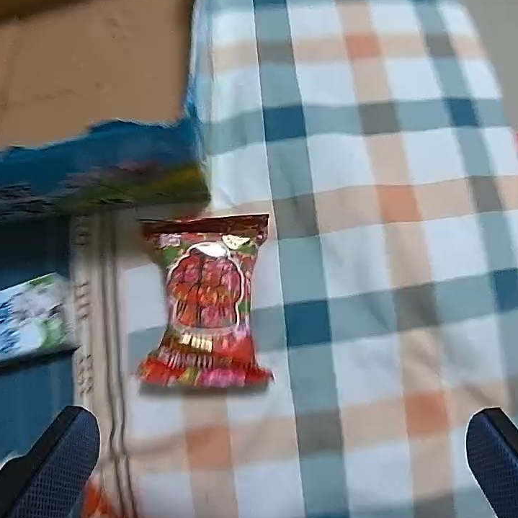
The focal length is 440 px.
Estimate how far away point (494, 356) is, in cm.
27.8
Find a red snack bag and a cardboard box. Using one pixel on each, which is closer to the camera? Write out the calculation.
Red snack bag: pixel (206, 258), depth ≈ 28.4 cm
Cardboard box: pixel (26, 82), depth ≈ 32.4 cm
Compare the depths: 28.4 < 32.4
Closer: red snack bag
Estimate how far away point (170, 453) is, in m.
0.271
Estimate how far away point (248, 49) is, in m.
0.328
